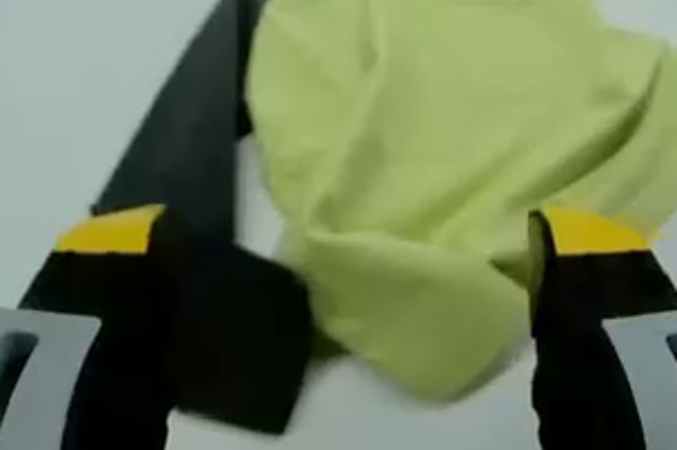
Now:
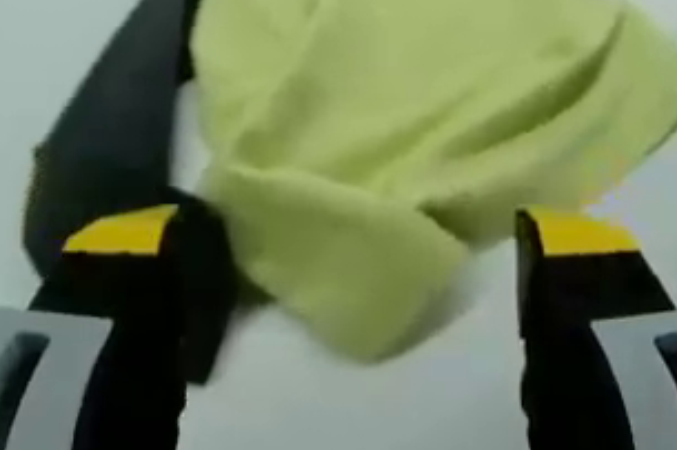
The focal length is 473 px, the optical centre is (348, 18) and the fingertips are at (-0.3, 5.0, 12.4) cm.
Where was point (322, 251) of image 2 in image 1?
[396, 307]
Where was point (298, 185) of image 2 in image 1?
[377, 248]
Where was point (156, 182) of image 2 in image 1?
[223, 240]
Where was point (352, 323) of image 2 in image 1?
[423, 371]
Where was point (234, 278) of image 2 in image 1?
[311, 334]
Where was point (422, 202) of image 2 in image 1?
[492, 257]
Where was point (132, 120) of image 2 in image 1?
[191, 175]
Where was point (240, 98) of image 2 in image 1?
[303, 156]
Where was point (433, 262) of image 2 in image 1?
[502, 312]
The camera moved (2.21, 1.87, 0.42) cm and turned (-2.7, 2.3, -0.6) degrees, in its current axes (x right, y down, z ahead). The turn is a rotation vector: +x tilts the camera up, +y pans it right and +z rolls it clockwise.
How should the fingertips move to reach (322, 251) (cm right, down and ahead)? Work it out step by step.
Same point in image 1: (396, 307)
Lens distortion: too large to triangulate
Depth ≈ 16.2 cm
Right of the camera ≈ -1.0 cm
Down from the camera ≈ 8.8 cm
Offset = (right, down, depth) − fingertips = (-1.0, 8.8, 16.2) − (-0.3, 5.0, 12.4) = (-0.7, 3.8, 3.8) cm
Would the fingertips close on that exact spot? no
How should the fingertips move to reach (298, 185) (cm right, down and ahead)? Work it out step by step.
Same point in image 1: (377, 248)
Lens distortion: too large to triangulate
Depth ≈ 16.8 cm
Right of the camera ≈ -1.9 cm
Down from the camera ≈ 6.2 cm
Offset = (right, down, depth) − fingertips = (-1.9, 6.2, 16.8) − (-0.3, 5.0, 12.4) = (-1.6, 1.2, 4.4) cm
Would the fingertips close on that exact spot? no
